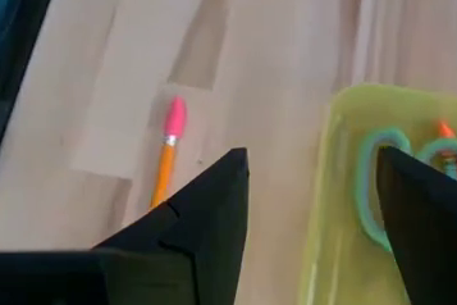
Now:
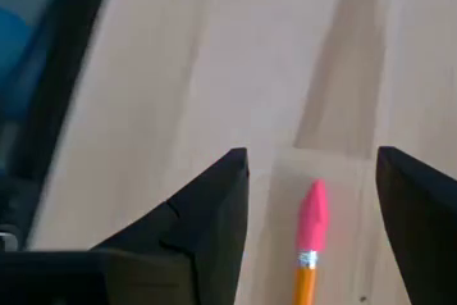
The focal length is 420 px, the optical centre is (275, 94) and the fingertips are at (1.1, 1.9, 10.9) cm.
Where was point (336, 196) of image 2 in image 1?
[190, 108]
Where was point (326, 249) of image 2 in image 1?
[181, 137]
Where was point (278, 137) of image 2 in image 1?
[159, 77]
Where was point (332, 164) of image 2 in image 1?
[189, 91]
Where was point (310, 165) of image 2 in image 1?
[177, 92]
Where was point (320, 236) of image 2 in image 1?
[178, 129]
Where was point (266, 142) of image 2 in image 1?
[152, 80]
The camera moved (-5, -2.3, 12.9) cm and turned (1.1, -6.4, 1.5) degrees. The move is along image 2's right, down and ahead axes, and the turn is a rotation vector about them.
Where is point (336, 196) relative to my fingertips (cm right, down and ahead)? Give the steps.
In image 1: (190, 108)
Lens distortion: small
With the camera's turn undone = (190, 108) rotated by (-1.1, 6.4, -1.5) degrees = (238, 117)
Parallax in x = 238 − 336 = -98 px
Pixels from centre = 238 − 275 = -37 px
Depth = (focal length × move right − pixels from centre × move ahead) / parallax = (420 × (-5) − (-37) × 12.9) / (-98) = (-2100 − (-477.3)) / (-98) = -1622.7 / (-98) = 16.6 cm
Right of the camera = (x − centre x) × depth / focal length = (336 − 275) × 16.6 / 420 = 2.4 cm
Down from the camera = (y − centre y) × depth / focal length = (196 − 94) × 16.6 / 420 = 4.0 cm
From the fingertips = (right, down, depth) − fingertips = (2.4, 4.0, 16.6) − (1.1, 1.9, 10.9) = (1.3, 2.1, 5.7) cm
Would the fingertips close on that exact spot? no
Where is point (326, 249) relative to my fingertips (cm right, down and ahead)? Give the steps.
In image 1: (181, 137)
Lens distortion: small
With the camera's turn undone = (181, 137) rotated by (-1.1, 6.4, -1.5) degrees = (230, 146)
Parallax in y = 146 − 249 = -103 px
Pixels from centre = 146 − 94 = 52 px
Depth = (focal length × move down − pixels from centre × move ahead) / parallax = (420 × (-2.3) − 52 × 12.9) / (-103) = (-966 − 670.8) / (-103) = -1636.8 / (-103) = 15.9 cm
Right of the camera = (x − centre x) × depth / focal length = (326 − 275) × 15.9 / 420 = 1.9 cm
Down from the camera = (y − centre y) × depth / focal length = (249 − 94) × 15.9 / 420 = 5.9 cm
From the fingertips = (right, down, depth) − fingertips = (1.9, 5.9, 15.9) − (1.1, 1.9, 10.9) = (0.8, 4.0, 5.0) cm
Would the fingertips close on that exact spot? no
